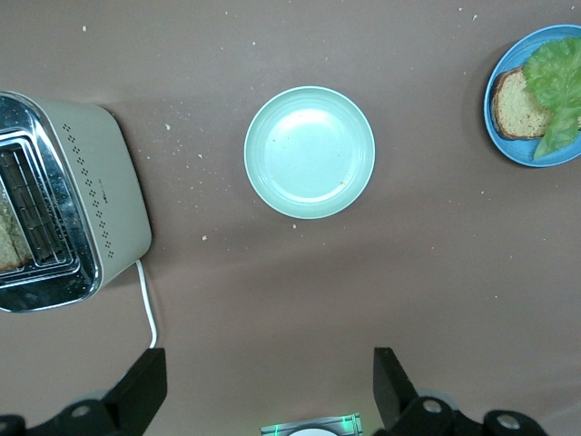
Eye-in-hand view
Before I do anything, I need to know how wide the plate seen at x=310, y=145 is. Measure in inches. About 7.8in
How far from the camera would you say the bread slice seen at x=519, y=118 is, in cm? About 52.6cm
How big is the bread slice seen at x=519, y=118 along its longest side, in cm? About 10.7cm
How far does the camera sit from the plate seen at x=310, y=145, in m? About 0.547m
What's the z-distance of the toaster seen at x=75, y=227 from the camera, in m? About 0.398m
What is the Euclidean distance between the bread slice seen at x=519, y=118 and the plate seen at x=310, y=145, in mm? About 319mm
